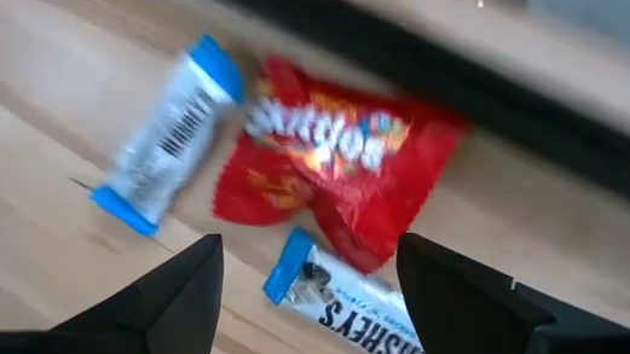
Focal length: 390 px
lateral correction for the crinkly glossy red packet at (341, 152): right
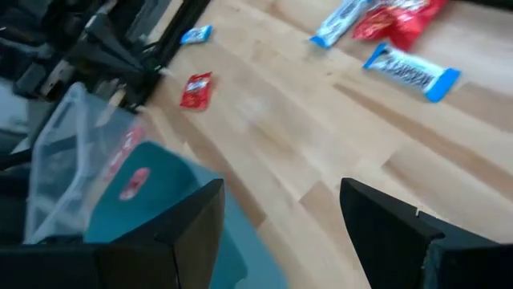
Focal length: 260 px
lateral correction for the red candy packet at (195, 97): left
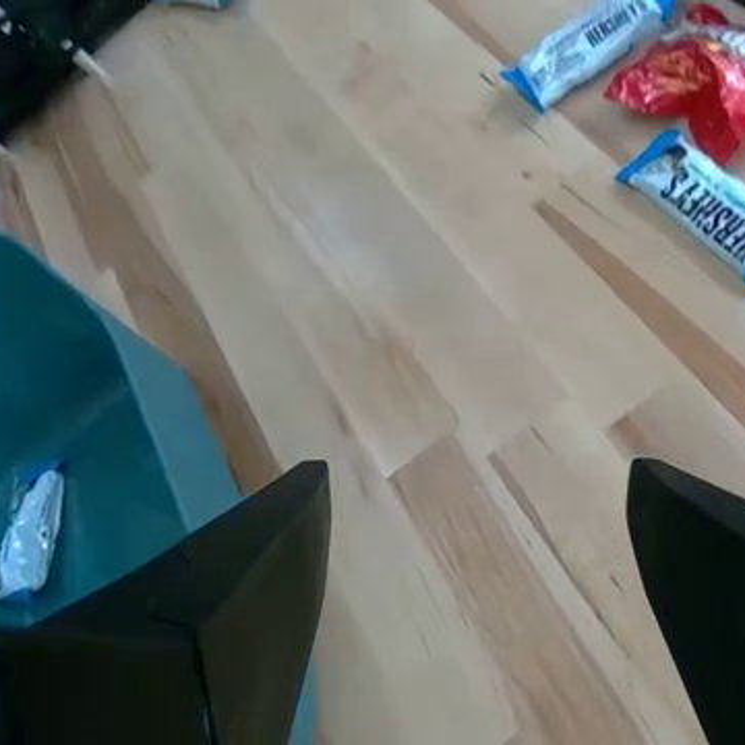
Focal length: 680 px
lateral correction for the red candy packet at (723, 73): right
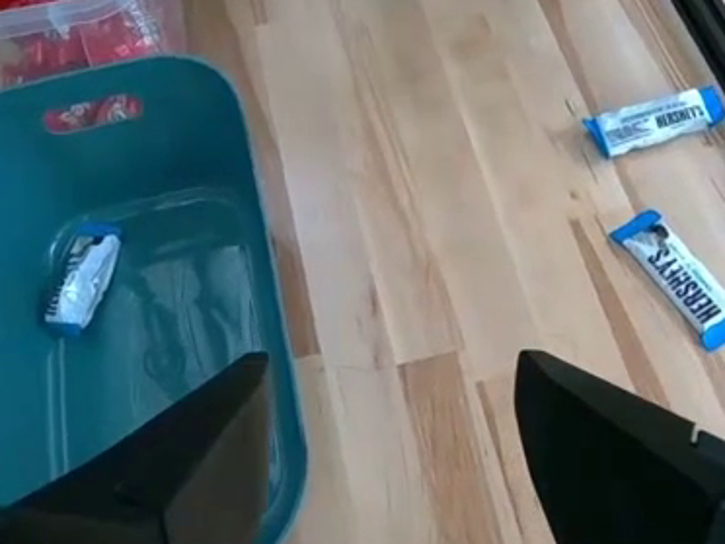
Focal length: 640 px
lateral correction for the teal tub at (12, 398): left
